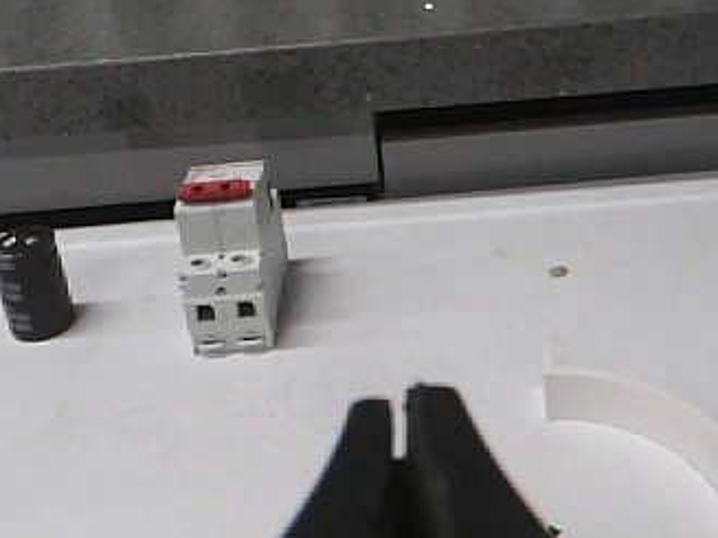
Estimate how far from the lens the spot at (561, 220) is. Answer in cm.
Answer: Approximately 55.3 cm.
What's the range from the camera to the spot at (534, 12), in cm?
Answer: 54.6 cm.
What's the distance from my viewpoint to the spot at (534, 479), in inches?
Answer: I'd say 15.4 in.
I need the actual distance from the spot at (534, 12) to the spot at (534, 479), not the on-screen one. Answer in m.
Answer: approx 0.260 m
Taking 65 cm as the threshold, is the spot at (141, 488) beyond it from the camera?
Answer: no
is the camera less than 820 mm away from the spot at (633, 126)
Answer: yes
